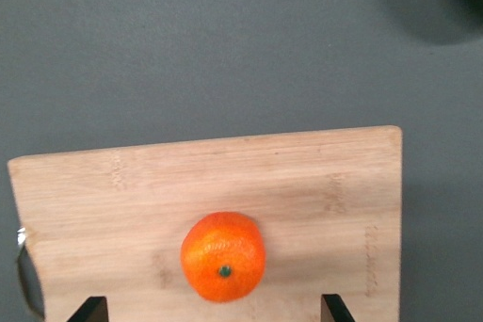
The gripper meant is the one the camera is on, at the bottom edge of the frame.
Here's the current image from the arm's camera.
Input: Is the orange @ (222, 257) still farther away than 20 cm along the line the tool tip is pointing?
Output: No.
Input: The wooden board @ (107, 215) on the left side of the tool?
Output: Yes.
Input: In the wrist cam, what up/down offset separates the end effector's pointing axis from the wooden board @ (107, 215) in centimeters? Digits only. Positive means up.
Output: 1.9
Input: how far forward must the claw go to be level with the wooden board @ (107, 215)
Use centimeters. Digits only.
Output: 15.5
